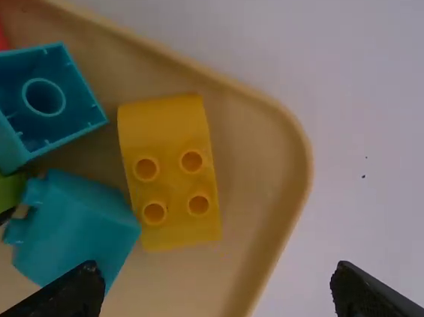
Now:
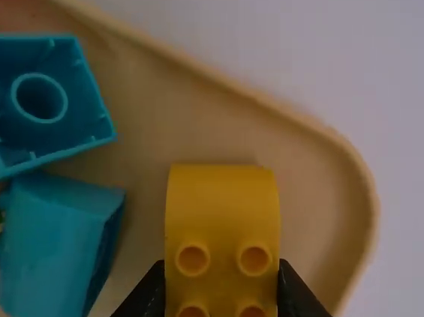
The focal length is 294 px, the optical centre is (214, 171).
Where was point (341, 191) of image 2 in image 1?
[286, 150]
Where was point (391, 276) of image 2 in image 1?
[332, 218]
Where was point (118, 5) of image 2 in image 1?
[95, 1]
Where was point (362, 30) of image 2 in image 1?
[301, 16]
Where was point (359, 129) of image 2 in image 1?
[301, 99]
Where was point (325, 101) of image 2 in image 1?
[272, 77]
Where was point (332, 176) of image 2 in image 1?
[278, 138]
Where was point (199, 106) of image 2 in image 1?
[168, 85]
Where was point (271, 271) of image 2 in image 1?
on the gripper
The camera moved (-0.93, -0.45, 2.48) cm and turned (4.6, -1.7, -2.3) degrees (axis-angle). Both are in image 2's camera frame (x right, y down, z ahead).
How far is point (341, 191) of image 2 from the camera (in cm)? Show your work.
Same point in image 1: (286, 150)
Lens distortion: small
Without the rotation = (286, 150) rotated by (-4.6, 1.7, 2.3) degrees = (295, 177)
Shift in x = 295 − 341 = -46 px
Pixels from centre = 295 − 214 = 81 px
Depth = (focal length × move right − pixels from centre × move ahead) ÷ shift = (294 × (-0.93) − 81 × 2.48) ÷ (-46) = (-273.42 − 200.88) ÷ (-46) = -474.3 ÷ (-46) = 10.3 cm
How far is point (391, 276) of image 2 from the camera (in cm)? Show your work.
Same point in image 1: (332, 218)
Lens distortion: small
Without the rotation = (332, 218) rotated by (-4.6, 1.7, 2.3) degrees = (342, 248)
Shift in x = 342 − 391 = -49 px
Pixels from centre = 342 − 214 = 128 px
Depth = (focal length × move right − pixels from centre × move ahead) ÷ shift = (294 × (-0.93) − 128 × 2.48) ÷ (-49) = (-273.42 − 317.44) ÷ (-49) = -590.86 ÷ (-49) = 12.1 cm
